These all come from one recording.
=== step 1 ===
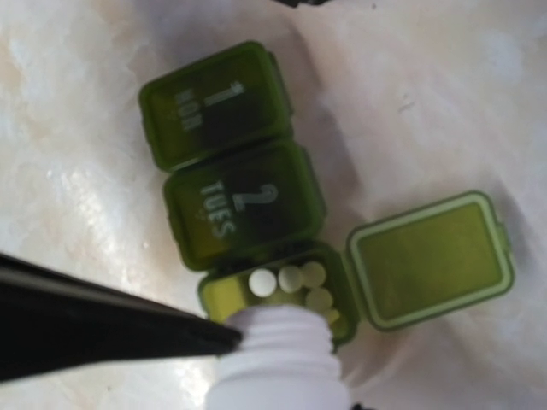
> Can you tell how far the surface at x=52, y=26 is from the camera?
0.160 metres
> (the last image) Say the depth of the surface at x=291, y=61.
0.140 metres
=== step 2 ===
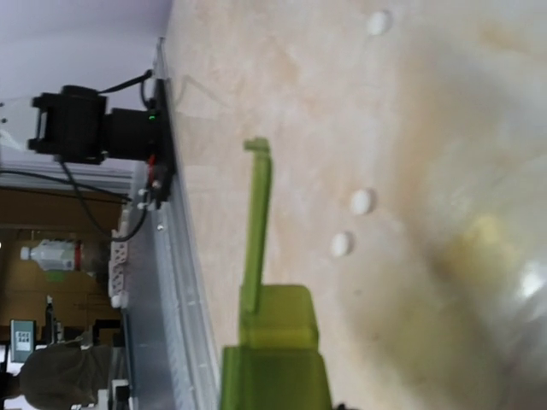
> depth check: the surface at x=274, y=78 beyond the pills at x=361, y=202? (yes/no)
yes
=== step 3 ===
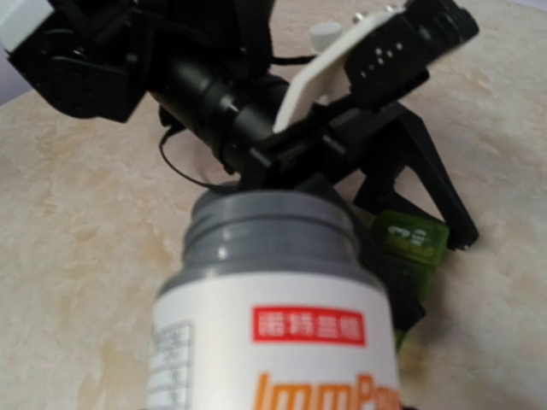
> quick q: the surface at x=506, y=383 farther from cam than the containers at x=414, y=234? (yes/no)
no
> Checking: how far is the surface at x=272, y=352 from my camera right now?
0.065 metres
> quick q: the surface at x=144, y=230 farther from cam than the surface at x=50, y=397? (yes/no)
yes
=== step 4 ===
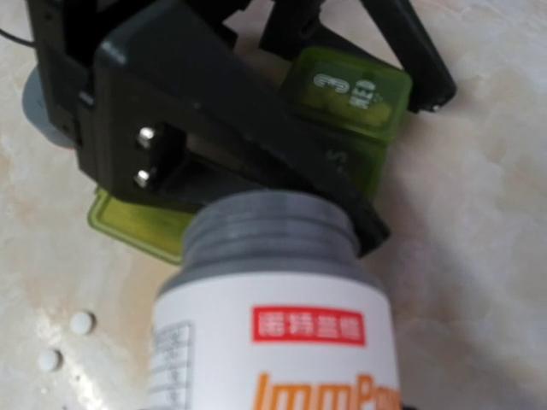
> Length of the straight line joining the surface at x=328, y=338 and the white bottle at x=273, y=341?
0.009 metres
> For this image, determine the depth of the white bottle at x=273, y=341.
0.066 metres
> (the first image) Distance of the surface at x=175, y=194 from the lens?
0.119 metres
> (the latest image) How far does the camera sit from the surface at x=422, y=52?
0.138 metres
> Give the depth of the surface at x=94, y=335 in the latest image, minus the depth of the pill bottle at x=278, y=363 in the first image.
0.060 metres
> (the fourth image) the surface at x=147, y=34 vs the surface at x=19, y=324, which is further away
the surface at x=19, y=324
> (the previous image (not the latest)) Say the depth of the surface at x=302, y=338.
0.066 metres
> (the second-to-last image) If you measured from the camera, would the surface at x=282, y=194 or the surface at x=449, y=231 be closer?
the surface at x=282, y=194
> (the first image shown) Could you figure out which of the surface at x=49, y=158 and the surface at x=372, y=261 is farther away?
the surface at x=49, y=158
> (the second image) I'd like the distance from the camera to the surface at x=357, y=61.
0.156 metres
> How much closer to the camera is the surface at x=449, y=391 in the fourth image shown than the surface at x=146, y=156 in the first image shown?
0.025 metres
